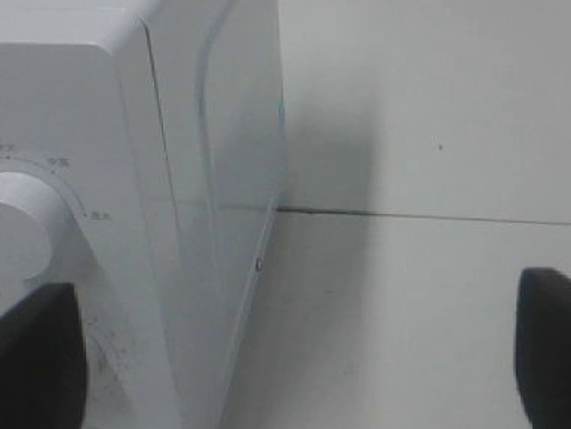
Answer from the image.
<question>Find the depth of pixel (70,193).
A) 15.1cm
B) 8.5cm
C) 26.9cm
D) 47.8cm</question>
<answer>C)</answer>
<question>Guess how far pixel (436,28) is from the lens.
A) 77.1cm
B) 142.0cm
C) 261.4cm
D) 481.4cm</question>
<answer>A)</answer>
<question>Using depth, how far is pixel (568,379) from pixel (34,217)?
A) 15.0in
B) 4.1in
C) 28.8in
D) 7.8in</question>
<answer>D)</answer>
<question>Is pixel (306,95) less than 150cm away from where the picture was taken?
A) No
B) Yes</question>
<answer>B)</answer>
